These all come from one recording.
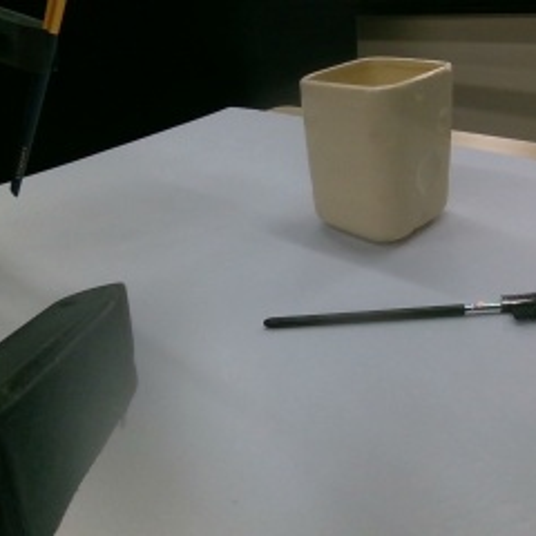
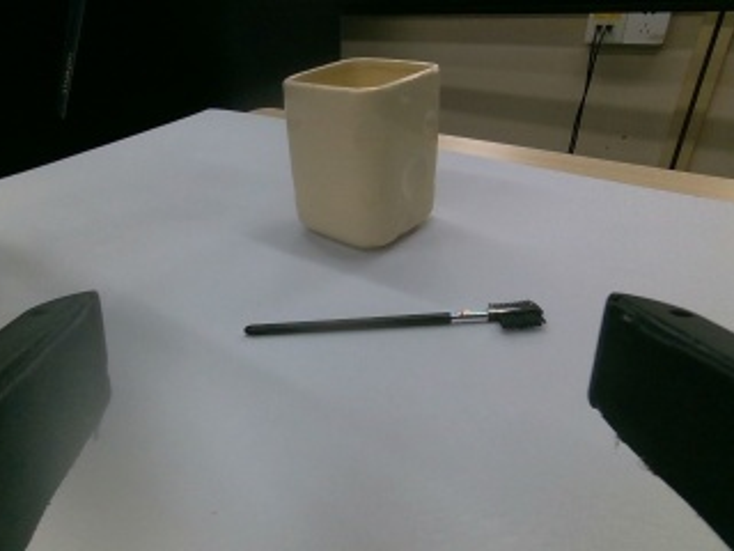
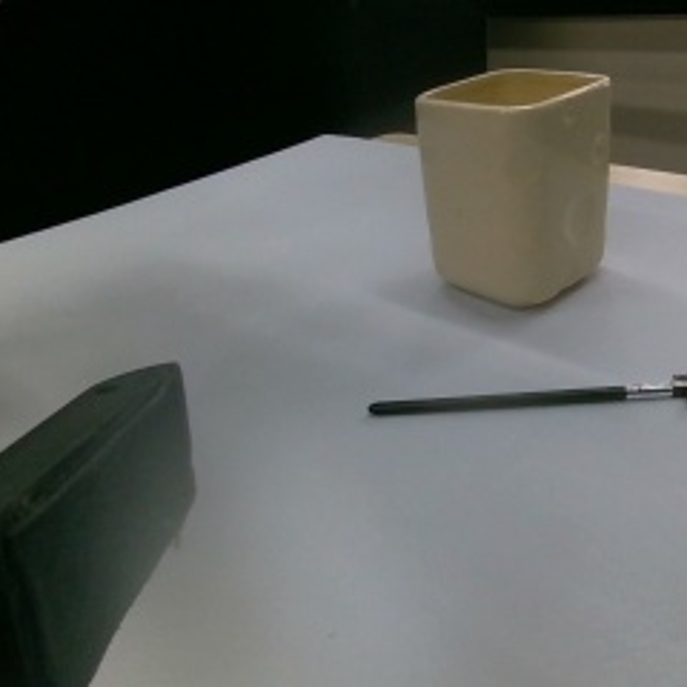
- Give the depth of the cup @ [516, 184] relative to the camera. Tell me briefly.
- The cup @ [516, 184] is at a depth of 298 mm.
